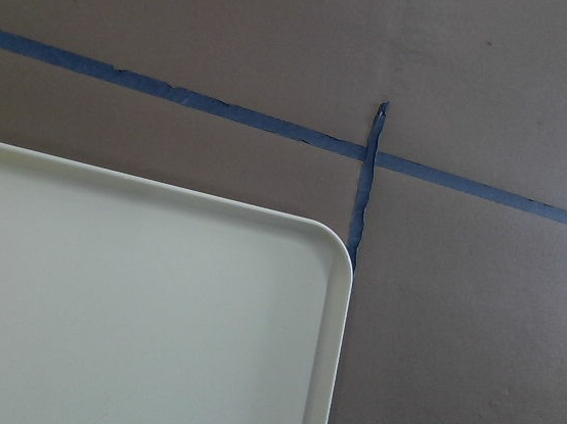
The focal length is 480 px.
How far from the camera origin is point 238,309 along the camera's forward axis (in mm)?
282

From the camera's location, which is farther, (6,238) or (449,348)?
(449,348)

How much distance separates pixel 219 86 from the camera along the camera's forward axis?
288 mm

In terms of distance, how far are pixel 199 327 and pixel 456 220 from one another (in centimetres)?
19.2

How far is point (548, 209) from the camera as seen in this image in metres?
0.365

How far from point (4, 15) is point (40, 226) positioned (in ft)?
0.378

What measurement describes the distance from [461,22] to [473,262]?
17.4 cm

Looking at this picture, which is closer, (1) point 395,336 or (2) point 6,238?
(2) point 6,238

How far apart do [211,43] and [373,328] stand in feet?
0.678

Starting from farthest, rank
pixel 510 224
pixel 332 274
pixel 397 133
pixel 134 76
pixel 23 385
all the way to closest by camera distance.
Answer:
pixel 510 224
pixel 397 133
pixel 332 274
pixel 134 76
pixel 23 385

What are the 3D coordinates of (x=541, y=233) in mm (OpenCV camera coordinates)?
(195, 16, 362)

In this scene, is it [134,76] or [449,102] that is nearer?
[134,76]

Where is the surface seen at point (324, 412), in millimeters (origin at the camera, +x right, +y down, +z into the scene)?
(25, 122, 288)

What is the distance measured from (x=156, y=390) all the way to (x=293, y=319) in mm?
89

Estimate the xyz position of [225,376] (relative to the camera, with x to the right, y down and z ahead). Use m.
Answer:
(-0.034, 0.096, 0.276)

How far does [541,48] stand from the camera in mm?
374

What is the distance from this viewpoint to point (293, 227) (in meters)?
0.292

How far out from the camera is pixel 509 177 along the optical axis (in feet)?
1.166

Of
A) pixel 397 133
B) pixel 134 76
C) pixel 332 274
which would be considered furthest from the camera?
pixel 397 133

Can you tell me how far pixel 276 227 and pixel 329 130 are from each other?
7.4 centimetres

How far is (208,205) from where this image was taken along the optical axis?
276 mm

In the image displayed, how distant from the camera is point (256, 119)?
0.294 m

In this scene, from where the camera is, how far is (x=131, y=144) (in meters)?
0.269
